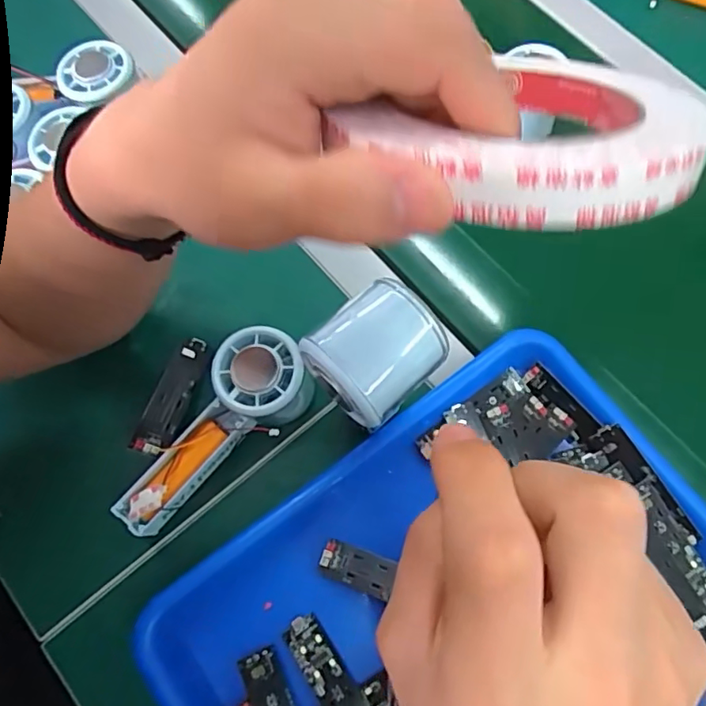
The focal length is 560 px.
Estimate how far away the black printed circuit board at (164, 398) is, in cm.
38.5
